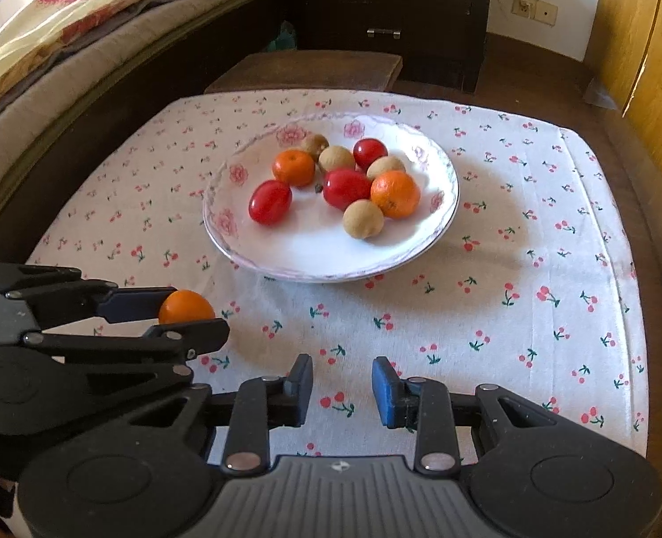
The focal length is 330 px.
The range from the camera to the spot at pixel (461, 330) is 0.185 m.
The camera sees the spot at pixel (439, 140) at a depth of 0.297 m.
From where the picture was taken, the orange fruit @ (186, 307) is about 0.167 m away.
